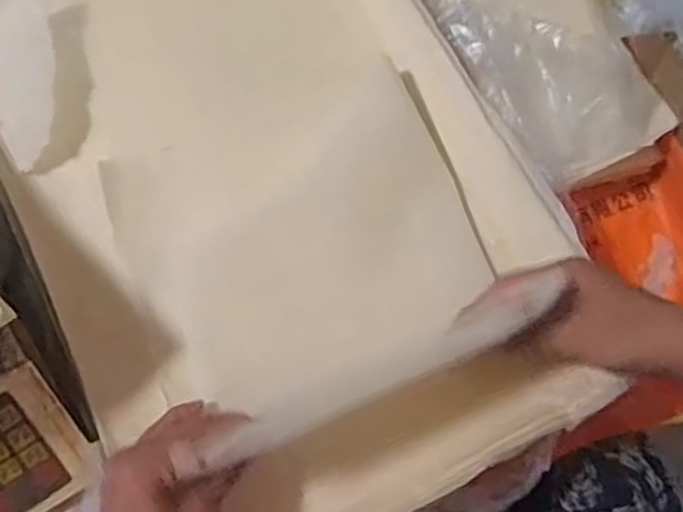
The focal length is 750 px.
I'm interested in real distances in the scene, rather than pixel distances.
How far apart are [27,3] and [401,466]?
45.2 centimetres

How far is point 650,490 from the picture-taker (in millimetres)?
577

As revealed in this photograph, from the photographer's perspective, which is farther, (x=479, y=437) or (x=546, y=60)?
(x=546, y=60)

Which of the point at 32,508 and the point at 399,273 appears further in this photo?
the point at 399,273

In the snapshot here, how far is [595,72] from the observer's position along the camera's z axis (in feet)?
1.83

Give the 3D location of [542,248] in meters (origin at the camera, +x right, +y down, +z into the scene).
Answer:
(0.137, -0.005, 0.522)

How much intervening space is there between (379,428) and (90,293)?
0.710 ft

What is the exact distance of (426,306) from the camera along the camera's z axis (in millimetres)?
533

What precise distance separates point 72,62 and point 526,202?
1.168 feet

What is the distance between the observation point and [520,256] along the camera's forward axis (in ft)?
1.72

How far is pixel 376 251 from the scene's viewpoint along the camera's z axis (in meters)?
0.54

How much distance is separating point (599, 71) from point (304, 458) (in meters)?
0.35

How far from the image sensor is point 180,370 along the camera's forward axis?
49.8 cm

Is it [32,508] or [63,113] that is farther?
[63,113]

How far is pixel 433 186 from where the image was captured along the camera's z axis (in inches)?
21.05

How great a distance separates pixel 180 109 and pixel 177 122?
0.01 meters

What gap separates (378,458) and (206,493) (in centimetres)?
12.4

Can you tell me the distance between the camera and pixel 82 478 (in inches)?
18.68

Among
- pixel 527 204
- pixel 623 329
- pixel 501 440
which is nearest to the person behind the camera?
pixel 623 329

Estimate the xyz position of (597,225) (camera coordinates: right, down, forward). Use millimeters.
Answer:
(204, -24, 610)

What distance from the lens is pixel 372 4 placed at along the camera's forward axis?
58.1 cm

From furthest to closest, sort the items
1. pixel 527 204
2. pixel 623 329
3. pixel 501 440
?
pixel 527 204 > pixel 501 440 > pixel 623 329

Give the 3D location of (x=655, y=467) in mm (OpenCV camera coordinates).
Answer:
(241, 163, 591)
